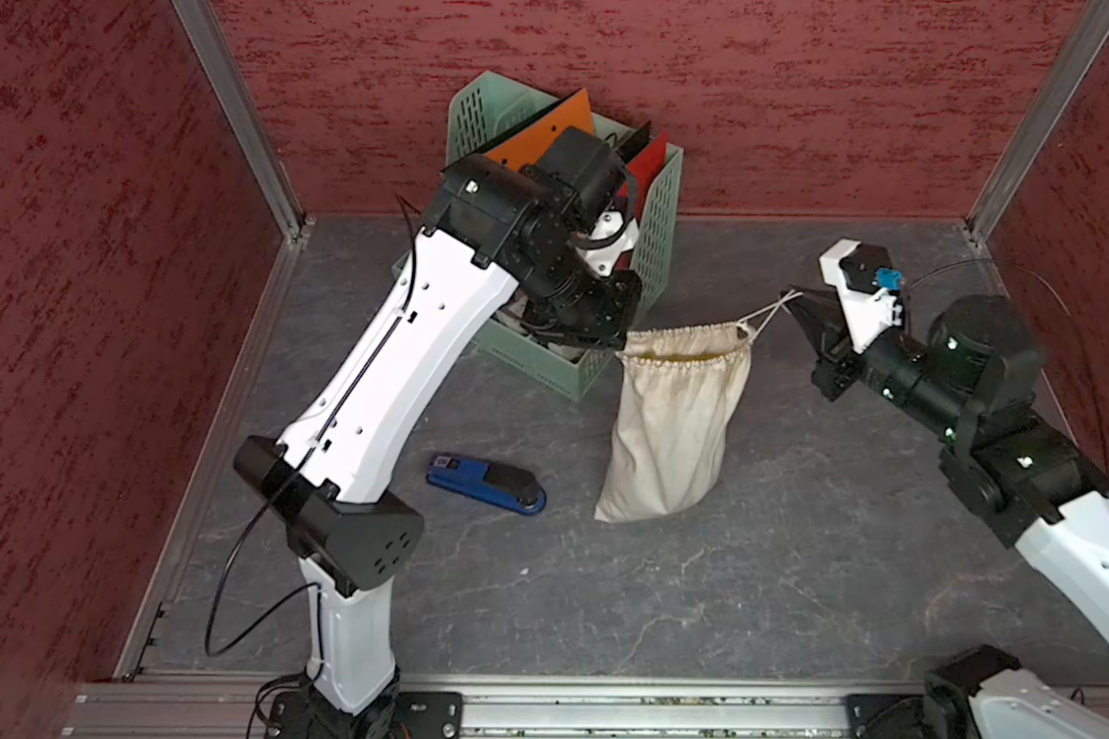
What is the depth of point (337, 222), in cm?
123.7
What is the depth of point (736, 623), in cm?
83.1
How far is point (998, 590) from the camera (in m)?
0.857
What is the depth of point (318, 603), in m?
0.557
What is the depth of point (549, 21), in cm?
98.2
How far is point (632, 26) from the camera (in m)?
0.986
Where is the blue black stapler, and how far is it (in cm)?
(521, 490), 88.9 cm
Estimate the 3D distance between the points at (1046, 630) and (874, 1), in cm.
80.1
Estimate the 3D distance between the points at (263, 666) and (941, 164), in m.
1.192
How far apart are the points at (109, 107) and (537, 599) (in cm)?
74.6
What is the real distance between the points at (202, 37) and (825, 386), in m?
0.918
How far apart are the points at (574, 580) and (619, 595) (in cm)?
5.6
